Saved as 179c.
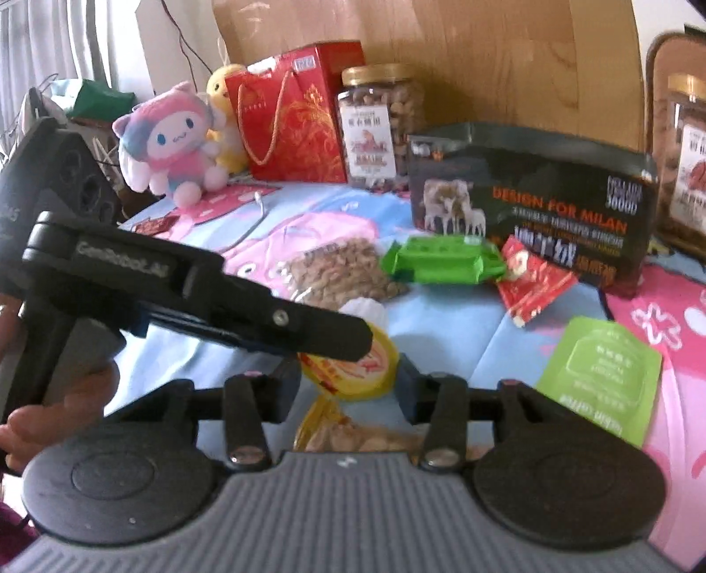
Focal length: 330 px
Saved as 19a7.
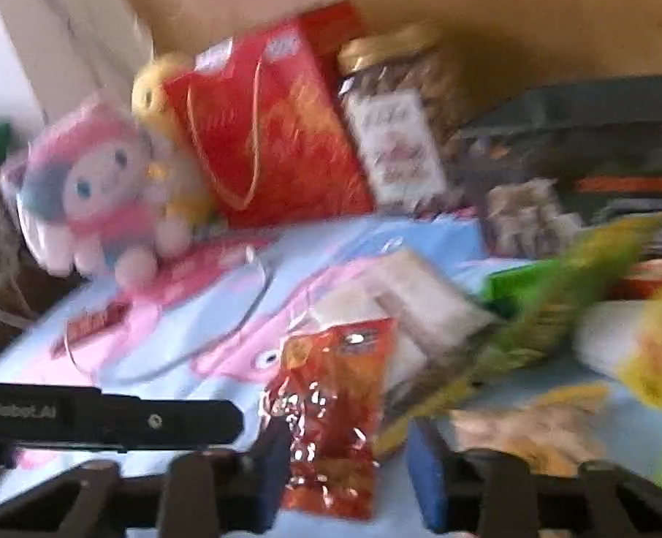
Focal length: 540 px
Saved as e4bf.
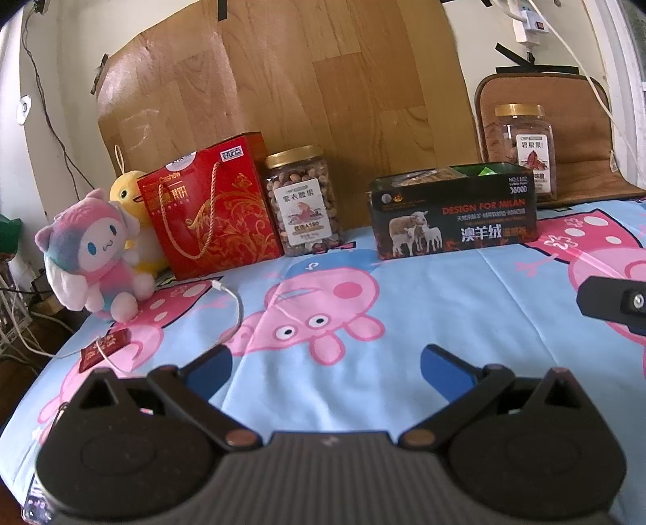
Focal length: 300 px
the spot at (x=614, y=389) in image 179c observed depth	10.9 centimetres
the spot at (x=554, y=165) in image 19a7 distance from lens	26.5 centimetres
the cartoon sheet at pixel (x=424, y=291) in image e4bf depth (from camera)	26.7 centimetres
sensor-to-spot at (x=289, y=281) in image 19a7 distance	46.3 centimetres
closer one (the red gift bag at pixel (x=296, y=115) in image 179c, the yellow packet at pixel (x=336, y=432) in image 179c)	the yellow packet
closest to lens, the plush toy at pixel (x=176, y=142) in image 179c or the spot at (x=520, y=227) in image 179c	the spot at (x=520, y=227) in image 179c
